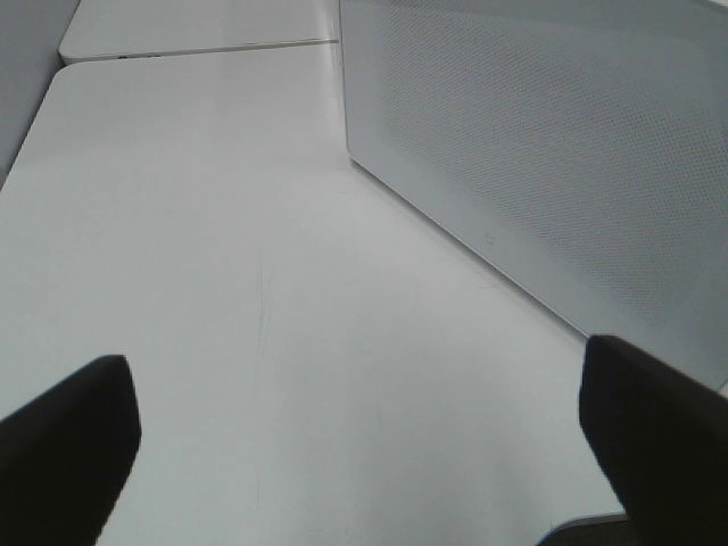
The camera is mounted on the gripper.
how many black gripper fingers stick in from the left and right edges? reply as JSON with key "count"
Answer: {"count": 2}
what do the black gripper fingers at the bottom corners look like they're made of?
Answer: black plastic or rubber
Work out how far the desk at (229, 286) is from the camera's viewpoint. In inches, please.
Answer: ~17.9 inches.
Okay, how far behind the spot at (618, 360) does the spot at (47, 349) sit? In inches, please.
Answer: ~12.5 inches.
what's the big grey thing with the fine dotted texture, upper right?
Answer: It looks like an upright grey panel, maybe a divider or the side of a bin.
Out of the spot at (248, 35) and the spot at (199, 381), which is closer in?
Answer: The spot at (199, 381).
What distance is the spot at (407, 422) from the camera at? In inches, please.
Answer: ~14.8 inches.
